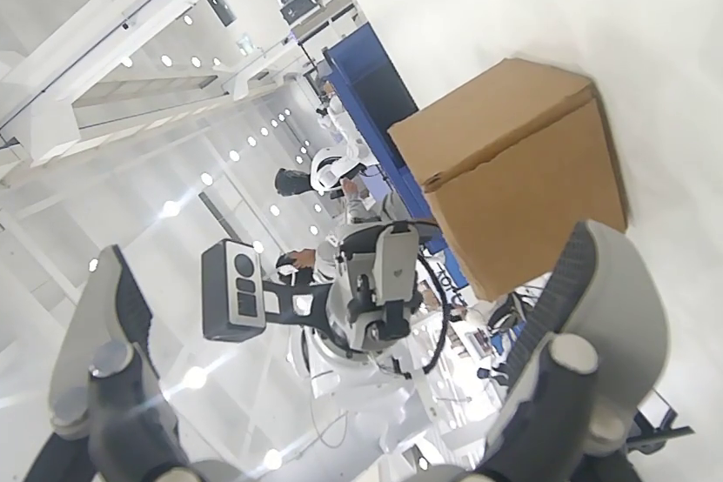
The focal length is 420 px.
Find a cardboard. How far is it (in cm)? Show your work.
Pixel: (510, 159)
Edges: (434, 214), (606, 123)
Size in the image = √((606 − 434)² + (214 − 123)²) = 195 px
Actual size ≈ 8.1 cm
Distance from the camera = focal length × actual size ÷ size in the image = 420 × 8.1 ÷ 195 = 17.4 cm
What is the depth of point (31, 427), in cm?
353.4
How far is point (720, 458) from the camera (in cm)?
25.5
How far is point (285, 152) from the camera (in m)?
6.932
